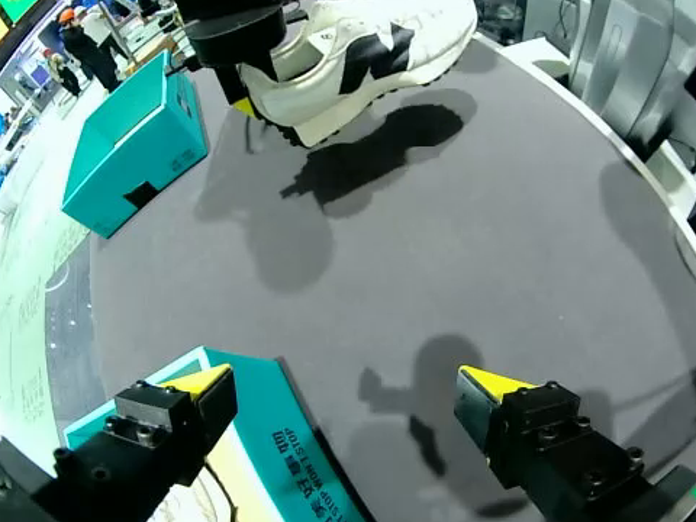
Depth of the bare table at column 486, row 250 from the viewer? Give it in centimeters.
roughly 33.5 cm
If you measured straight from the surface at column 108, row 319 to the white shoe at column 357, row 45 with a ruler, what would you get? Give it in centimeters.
roughly 57.9 cm
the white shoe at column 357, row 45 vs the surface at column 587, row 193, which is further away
the surface at column 587, row 193
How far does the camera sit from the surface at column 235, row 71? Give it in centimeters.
roughly 24.7 cm
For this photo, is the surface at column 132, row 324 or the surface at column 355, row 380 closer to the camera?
the surface at column 355, row 380
